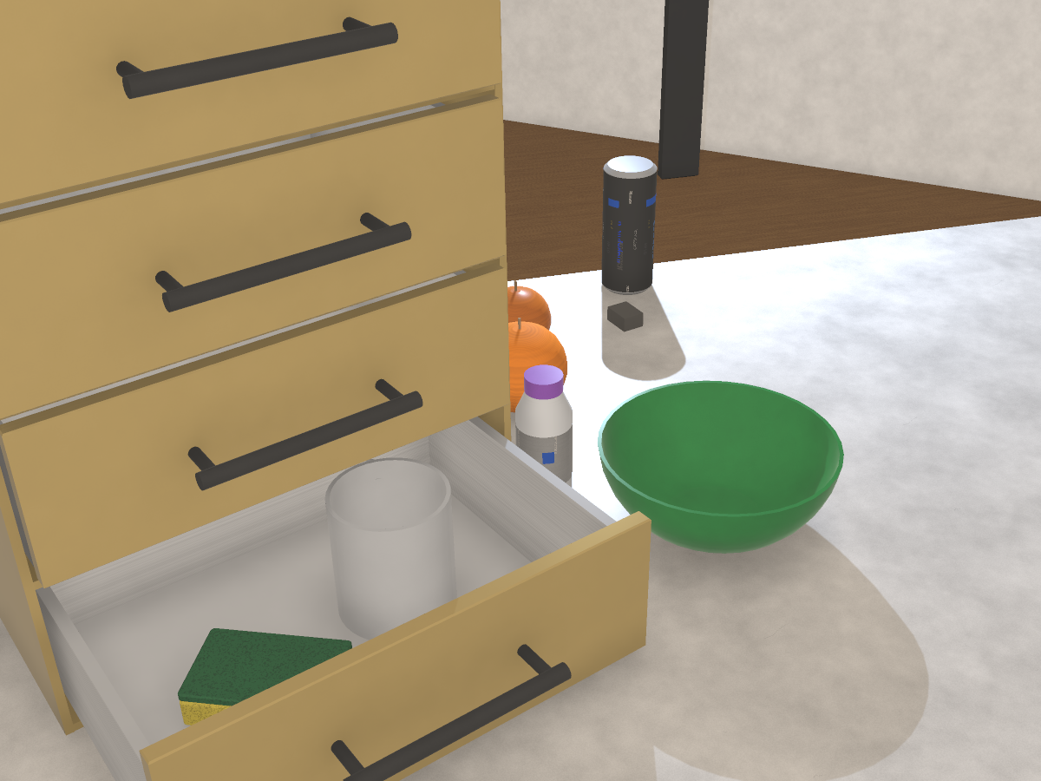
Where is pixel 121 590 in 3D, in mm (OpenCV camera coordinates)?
(-279, 139, 878)

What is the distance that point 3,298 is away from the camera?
2.097 ft

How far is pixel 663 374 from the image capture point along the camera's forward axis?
116.0 cm

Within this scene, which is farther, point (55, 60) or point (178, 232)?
point (178, 232)

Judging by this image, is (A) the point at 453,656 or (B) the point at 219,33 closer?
(B) the point at 219,33

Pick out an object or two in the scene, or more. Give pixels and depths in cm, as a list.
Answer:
- block (625, 316): 122.7 cm
- mug (390, 559): 80.9 cm

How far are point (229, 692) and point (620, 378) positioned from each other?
0.508 meters

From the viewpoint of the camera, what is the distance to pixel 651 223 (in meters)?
1.263

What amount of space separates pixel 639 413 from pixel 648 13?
2.995m

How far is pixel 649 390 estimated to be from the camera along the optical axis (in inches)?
39.47

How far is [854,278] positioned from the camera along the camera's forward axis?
4.338 ft

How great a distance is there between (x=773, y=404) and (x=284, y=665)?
43.7 centimetres

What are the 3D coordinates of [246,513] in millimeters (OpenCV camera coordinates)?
(-199, 89, 915)

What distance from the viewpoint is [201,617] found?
34.32 inches

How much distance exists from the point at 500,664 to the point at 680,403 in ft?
1.091

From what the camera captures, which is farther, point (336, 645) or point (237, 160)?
point (336, 645)

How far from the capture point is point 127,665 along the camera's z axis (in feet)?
2.732

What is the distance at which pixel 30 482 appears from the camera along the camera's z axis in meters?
0.691
